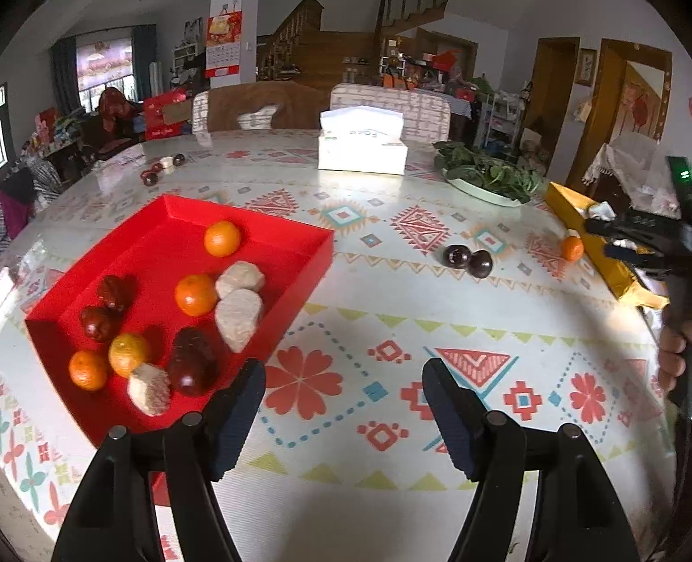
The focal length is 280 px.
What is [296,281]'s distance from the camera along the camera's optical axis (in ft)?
0.61

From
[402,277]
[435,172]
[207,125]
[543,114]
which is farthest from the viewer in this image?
[543,114]

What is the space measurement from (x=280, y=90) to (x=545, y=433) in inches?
39.06

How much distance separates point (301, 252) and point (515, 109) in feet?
13.44

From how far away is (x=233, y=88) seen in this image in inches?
28.64

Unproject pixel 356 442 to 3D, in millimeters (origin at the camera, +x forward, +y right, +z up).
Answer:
(142, 6, -93)

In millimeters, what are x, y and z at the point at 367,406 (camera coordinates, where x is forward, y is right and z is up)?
(159, 13, -77)

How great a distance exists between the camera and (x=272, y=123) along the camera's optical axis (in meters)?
0.79

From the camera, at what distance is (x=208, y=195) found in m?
0.35

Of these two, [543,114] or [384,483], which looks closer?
[384,483]

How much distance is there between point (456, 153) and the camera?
430mm

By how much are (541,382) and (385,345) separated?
135 millimetres

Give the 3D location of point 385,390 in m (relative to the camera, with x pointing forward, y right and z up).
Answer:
(0.168, 0.025, -0.070)

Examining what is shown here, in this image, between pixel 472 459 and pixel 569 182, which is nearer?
pixel 472 459

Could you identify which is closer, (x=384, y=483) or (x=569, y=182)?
(x=384, y=483)

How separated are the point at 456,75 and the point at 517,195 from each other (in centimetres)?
274.8

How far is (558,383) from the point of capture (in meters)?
0.17

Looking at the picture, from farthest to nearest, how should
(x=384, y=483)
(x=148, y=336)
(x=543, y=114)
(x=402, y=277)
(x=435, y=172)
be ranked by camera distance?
(x=543, y=114), (x=435, y=172), (x=402, y=277), (x=148, y=336), (x=384, y=483)

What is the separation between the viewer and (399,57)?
6.963ft

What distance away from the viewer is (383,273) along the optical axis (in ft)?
0.82

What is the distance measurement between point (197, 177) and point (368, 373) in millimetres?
416

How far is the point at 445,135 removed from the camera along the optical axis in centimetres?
82.6

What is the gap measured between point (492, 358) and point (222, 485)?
205 millimetres
